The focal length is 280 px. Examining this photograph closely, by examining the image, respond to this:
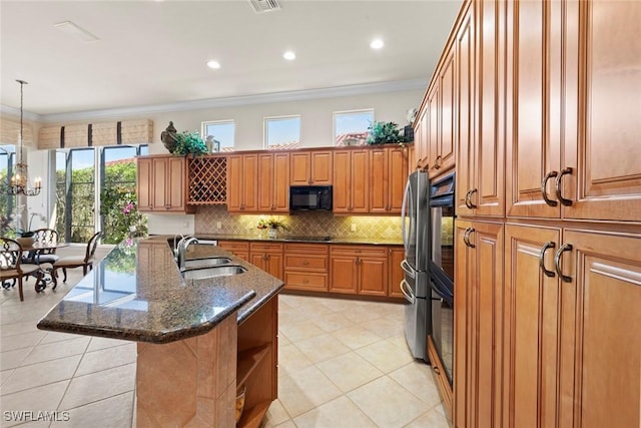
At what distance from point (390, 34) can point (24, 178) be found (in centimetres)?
599

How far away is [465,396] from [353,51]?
11.9 ft

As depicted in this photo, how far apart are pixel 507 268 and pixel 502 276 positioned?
2.0 inches

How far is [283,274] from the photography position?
4.24 meters

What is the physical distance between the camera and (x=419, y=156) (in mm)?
2990

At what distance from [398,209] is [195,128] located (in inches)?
159

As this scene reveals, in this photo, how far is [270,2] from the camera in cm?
267

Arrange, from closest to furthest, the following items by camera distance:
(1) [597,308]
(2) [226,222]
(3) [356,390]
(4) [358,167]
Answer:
(1) [597,308], (3) [356,390], (4) [358,167], (2) [226,222]

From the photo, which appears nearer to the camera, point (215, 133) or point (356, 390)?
point (356, 390)

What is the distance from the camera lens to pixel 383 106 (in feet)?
14.7

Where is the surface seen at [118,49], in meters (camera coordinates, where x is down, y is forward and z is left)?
(-2.07, 3.50, 2.54)

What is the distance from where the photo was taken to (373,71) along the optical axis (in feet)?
13.1

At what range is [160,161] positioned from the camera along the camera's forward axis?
4.97m

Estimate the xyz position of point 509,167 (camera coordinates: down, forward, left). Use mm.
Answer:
(-165, 997, -677)

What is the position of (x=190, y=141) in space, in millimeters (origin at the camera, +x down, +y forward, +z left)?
(-1219, 4703, 2193)

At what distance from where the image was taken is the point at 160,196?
501 cm

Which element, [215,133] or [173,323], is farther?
[215,133]

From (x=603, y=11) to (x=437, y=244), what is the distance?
160cm

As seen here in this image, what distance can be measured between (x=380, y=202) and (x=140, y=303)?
3.49 meters

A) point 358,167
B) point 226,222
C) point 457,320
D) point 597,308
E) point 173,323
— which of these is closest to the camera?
point 597,308

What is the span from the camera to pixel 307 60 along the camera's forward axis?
12.2ft

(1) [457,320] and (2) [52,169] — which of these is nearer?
(1) [457,320]

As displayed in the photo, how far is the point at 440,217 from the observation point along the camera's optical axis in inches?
76.9
